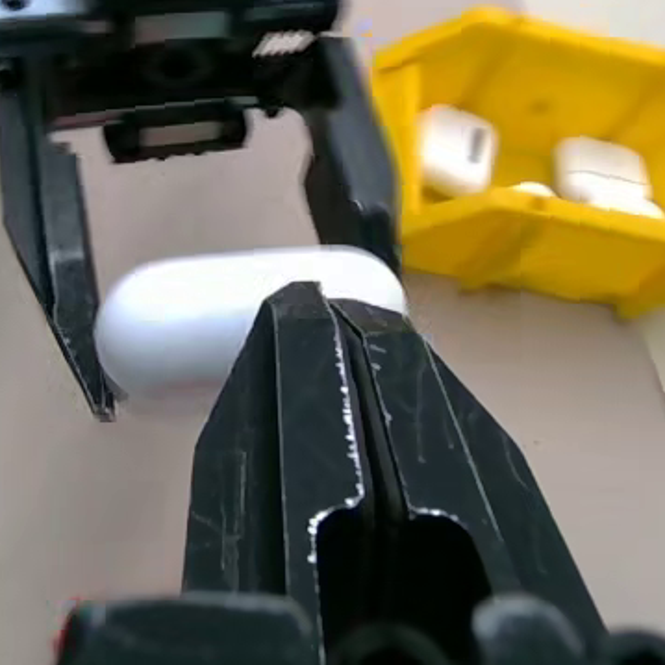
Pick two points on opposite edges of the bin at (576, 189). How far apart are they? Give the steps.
Actual size ≈ 12.9 cm
Opposite edges: (558, 295), (602, 39)
Size in the image = √((602 - 558)² + (295 - 39)²) = 260 px
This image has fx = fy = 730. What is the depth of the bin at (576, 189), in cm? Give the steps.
Depth = focal length · actual size / size in the image = 730 · 12.9 / 260 = 36.2 cm
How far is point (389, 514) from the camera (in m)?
0.06
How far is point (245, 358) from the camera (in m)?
0.07
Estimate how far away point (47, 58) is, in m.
0.16
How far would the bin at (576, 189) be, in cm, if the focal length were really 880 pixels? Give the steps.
Depth = focal length · actual size / size in the image = 880 · 12.9 / 260 = 43.7 cm
